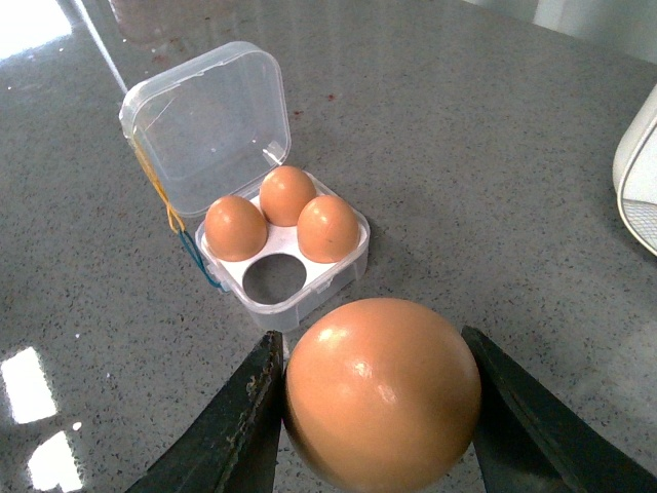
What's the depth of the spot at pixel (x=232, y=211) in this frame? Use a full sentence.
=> The camera is separated from the spot at pixel (x=232, y=211) by 26.8 cm.
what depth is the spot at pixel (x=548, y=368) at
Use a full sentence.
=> Looking through the camera, the spot at pixel (x=548, y=368) is about 23.4 cm away.
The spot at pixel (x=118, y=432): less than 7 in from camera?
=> no
